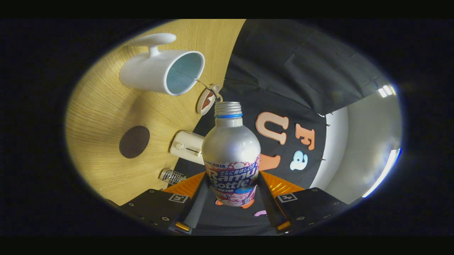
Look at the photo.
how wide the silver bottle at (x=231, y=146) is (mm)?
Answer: 59 mm
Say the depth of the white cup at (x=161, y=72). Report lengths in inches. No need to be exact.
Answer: 3 in
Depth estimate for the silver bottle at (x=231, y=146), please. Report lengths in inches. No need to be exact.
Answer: 4 in
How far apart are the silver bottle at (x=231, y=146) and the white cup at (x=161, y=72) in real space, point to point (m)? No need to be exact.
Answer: 0.10 m
